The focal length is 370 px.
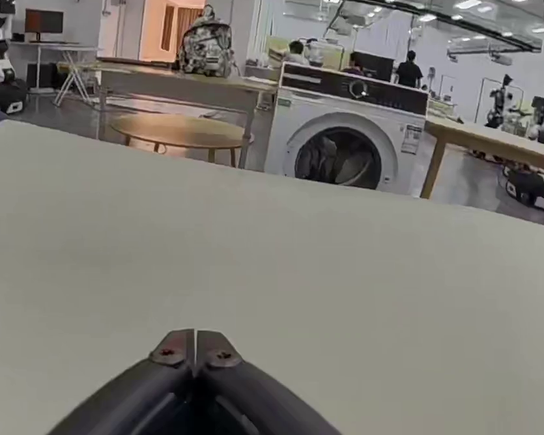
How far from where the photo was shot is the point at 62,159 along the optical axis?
28.38 inches

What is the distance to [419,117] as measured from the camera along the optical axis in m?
1.34

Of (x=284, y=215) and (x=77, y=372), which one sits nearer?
(x=77, y=372)

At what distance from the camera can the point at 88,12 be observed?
484.8 cm

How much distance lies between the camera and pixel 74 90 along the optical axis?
443.3 centimetres

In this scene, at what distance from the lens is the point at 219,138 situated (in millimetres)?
1712

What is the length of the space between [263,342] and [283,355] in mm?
26

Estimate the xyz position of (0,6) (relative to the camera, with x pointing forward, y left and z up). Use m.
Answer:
(2.507, 2.574, 2.046)

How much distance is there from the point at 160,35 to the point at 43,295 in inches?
260.39

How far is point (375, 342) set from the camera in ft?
1.37

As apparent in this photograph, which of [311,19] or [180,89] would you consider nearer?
[180,89]

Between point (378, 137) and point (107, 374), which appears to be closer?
point (107, 374)

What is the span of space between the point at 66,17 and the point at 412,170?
6072 millimetres

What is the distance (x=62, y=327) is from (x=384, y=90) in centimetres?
131.5

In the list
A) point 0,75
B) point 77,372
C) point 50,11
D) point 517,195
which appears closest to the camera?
point 77,372

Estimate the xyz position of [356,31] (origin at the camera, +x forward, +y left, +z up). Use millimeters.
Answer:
(6562, -1787, 3523)

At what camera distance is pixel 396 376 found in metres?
0.37

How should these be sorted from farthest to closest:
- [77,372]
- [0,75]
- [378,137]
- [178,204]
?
[0,75], [378,137], [178,204], [77,372]

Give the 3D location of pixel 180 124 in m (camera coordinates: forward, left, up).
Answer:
(1.839, 0.472, 0.486)

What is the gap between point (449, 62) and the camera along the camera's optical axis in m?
6.44

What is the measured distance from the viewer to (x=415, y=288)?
0.55 meters

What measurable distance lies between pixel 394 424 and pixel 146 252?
369 millimetres

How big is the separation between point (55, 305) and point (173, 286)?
5.67 inches
